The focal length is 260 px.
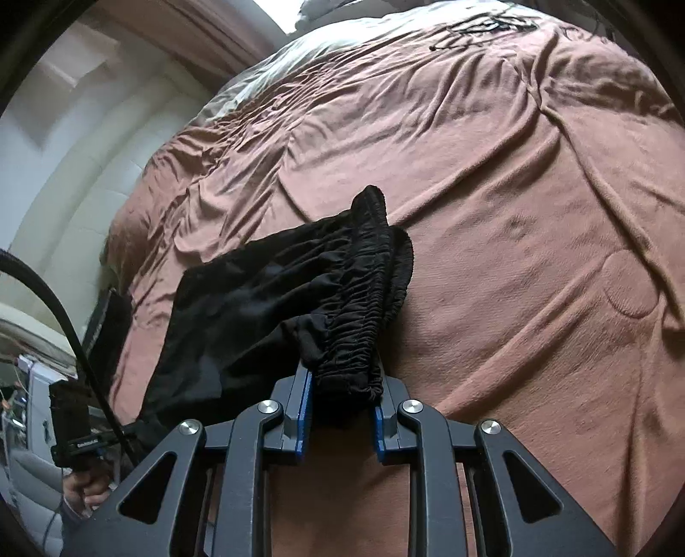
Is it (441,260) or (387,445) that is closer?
(387,445)

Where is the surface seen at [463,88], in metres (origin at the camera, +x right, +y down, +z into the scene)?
(0.165, -0.265, 0.254)

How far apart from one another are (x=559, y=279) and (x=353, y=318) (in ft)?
0.508

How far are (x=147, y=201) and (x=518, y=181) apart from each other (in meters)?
0.964

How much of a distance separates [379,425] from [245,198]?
0.424m

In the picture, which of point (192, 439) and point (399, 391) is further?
point (399, 391)

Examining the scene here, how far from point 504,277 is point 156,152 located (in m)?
1.230

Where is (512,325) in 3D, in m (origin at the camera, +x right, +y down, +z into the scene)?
(0.118, 0.024, 0.155)

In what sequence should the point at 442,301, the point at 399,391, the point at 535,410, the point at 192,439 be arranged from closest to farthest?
the point at 192,439 < the point at 399,391 < the point at 535,410 < the point at 442,301

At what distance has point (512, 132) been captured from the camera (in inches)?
7.75

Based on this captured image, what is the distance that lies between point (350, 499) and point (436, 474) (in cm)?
14.5

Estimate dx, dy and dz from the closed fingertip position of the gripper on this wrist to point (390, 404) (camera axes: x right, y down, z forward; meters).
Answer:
(0.016, 0.002, -0.045)

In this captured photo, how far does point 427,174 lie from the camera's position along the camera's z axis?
24.0 centimetres

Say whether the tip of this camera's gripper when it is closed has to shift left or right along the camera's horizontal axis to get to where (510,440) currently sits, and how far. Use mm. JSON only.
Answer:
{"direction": "right", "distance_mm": 49}

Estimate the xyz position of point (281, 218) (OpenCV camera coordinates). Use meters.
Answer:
(-0.071, -0.089, 0.329)

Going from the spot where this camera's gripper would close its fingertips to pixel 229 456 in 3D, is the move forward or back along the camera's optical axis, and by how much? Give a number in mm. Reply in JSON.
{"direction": "back", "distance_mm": 71}

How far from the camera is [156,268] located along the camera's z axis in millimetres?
607

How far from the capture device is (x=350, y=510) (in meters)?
0.146

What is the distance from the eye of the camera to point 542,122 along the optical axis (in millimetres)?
189

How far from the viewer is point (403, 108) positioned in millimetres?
305

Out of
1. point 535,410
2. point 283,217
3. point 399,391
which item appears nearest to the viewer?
point 399,391

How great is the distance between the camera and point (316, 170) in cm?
34.5

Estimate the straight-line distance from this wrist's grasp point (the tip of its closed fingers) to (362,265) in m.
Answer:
0.050

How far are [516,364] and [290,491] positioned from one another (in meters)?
0.195

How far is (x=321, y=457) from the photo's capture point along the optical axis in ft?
0.593

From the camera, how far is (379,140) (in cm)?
30.6

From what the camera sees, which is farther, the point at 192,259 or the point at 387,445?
the point at 192,259
